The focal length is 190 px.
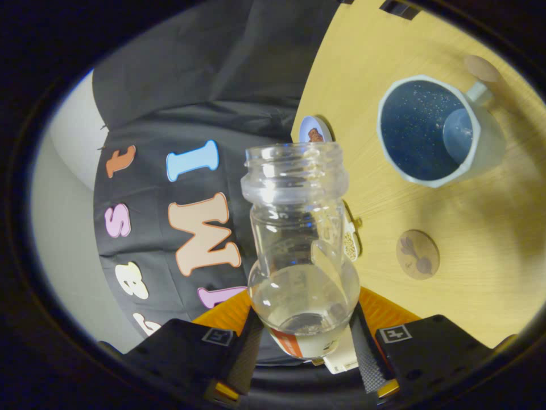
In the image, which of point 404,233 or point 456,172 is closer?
point 456,172

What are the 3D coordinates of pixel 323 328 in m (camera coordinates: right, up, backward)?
(0.023, -0.076, -0.077)

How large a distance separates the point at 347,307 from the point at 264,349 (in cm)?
93.3

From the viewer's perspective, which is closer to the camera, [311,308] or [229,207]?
[311,308]

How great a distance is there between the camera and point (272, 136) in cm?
90.5

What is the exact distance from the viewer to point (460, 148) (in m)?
0.13

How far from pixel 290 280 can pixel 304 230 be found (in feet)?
0.10

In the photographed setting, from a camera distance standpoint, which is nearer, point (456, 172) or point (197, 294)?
point (456, 172)

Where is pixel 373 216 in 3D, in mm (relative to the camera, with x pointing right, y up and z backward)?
(210, -26, -352)

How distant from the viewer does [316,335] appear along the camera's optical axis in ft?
0.25

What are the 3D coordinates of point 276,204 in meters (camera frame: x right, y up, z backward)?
(0.001, 0.000, -0.073)

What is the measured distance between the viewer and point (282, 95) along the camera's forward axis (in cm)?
89.5

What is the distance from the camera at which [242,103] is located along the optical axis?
3.028 feet

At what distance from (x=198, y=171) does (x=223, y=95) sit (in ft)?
1.67

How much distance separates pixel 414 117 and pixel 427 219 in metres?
0.18

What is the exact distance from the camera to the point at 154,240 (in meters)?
0.79

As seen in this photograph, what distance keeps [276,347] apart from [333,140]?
3.337 feet

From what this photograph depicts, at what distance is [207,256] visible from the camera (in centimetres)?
74.8

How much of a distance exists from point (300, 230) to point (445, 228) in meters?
0.25

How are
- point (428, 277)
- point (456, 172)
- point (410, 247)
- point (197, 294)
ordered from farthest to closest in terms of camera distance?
point (197, 294) → point (410, 247) → point (428, 277) → point (456, 172)

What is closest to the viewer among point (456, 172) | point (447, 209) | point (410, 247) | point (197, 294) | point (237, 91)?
point (456, 172)

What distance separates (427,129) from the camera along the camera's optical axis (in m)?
0.14

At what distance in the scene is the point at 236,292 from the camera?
70.7cm
